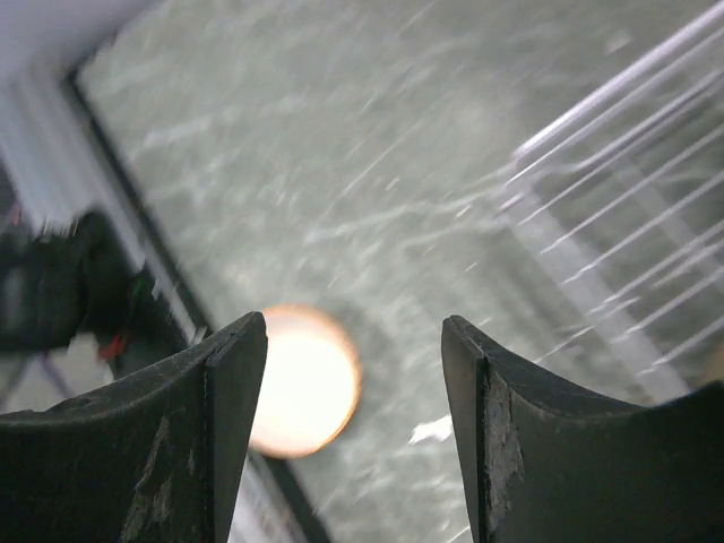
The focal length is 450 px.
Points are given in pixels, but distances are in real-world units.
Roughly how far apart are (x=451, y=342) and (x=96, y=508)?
0.094 m

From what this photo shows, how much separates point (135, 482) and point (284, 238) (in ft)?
1.148

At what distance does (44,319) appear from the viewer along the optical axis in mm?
309

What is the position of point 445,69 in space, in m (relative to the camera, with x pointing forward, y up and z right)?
(0.397, 0.178, 0.067)

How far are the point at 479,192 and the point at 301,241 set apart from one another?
163 mm

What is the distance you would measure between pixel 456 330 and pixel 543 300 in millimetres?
264

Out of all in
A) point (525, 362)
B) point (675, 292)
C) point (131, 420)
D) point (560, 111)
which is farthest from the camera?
point (560, 111)

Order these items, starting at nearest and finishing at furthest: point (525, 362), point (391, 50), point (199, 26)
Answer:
1. point (525, 362)
2. point (391, 50)
3. point (199, 26)

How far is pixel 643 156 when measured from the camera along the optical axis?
358 mm

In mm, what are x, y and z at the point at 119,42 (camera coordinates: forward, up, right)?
(472, 242, -270)

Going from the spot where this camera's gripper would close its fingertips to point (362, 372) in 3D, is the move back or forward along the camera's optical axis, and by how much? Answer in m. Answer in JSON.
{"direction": "forward", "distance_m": 0.234}

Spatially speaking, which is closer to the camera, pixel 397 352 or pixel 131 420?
pixel 131 420

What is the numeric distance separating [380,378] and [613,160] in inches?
10.42

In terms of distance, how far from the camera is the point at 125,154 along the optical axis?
45.5 centimetres

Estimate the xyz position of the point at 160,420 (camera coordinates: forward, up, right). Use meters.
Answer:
(0.076, -0.026, -0.036)

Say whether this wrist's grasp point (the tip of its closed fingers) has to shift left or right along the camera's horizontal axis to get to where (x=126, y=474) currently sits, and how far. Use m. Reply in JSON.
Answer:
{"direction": "left", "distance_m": 0.033}

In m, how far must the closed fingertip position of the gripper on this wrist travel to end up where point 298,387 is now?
0.247

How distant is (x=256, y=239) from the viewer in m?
0.416

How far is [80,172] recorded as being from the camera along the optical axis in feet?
1.505

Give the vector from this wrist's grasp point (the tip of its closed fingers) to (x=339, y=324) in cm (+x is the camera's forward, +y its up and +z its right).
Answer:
(24.2, -3.2, -2.4)

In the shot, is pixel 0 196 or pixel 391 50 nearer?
pixel 391 50

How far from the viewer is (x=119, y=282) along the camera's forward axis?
0.411m

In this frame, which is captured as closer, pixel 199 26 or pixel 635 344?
pixel 635 344

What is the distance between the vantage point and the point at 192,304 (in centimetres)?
42.2

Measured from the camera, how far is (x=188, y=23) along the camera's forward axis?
0.456 metres

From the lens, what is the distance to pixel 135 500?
6.8 centimetres

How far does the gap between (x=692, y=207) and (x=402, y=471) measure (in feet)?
1.034
